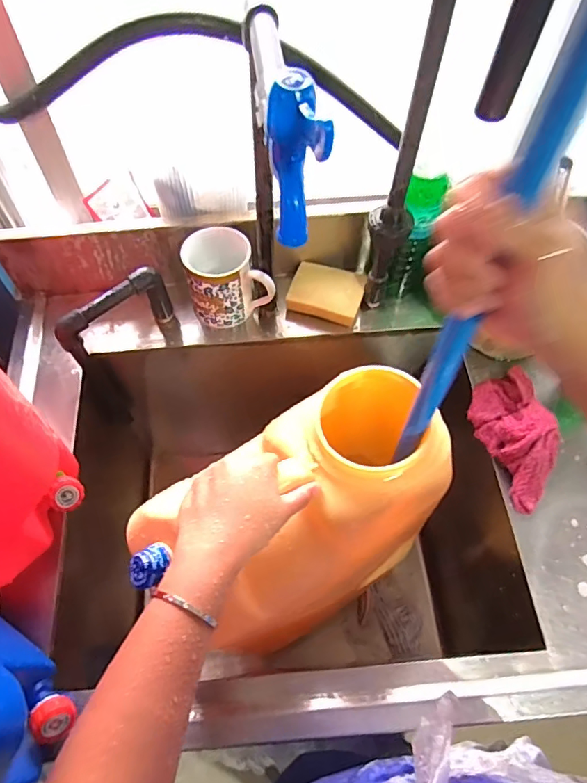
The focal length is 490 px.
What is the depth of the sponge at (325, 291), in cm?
69.1
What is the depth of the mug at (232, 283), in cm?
66.0
